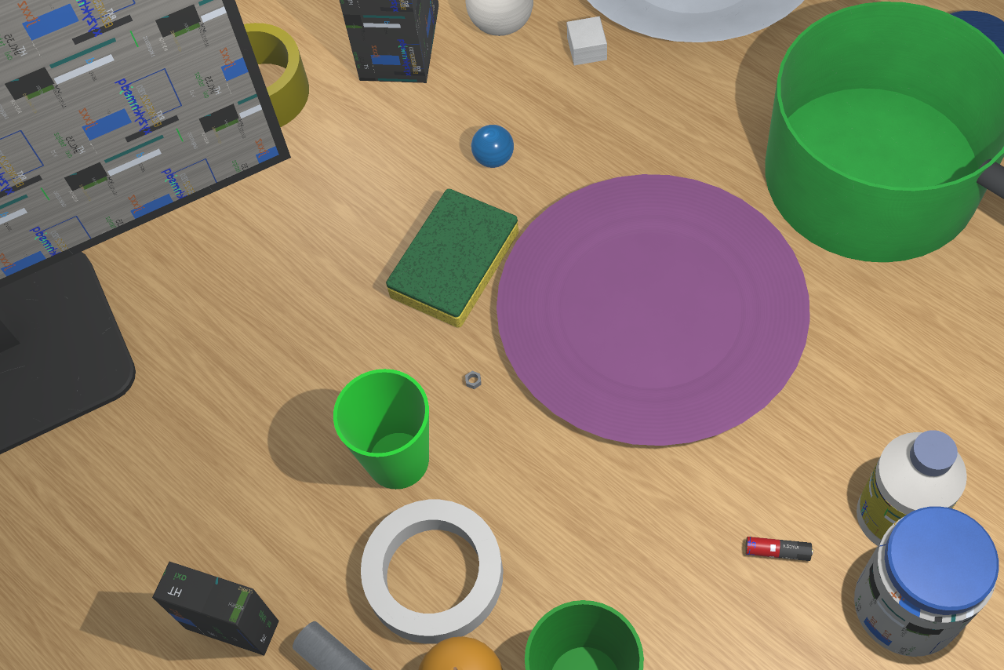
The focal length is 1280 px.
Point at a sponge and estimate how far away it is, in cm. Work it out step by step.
Location: (452, 257)
Edge pixels: (419, 310), (485, 203)
Apparent span = √((485 - 419)² + (310 - 203)²) = 126 px
Real span ≈ 11.7 cm
Depth = focal length × real span / apparent span = 1280 × 11.7 / 126 = 118.9 cm
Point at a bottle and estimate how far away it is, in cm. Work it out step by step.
Location: (911, 481)
Edge pixels: (887, 445), (919, 507)
Apparent span = √((919 - 887)² + (507 - 445)²) = 70 px
Real span ≈ 5.0 cm
Depth = focal length × real span / apparent span = 1280 × 5.0 / 70 = 91.4 cm
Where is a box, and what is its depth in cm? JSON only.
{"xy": [216, 608], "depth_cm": 92.5}
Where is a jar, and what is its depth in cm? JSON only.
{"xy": [926, 580], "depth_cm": 86.8}
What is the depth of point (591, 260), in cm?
114.1
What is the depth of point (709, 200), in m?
1.152
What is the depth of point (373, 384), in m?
1.009
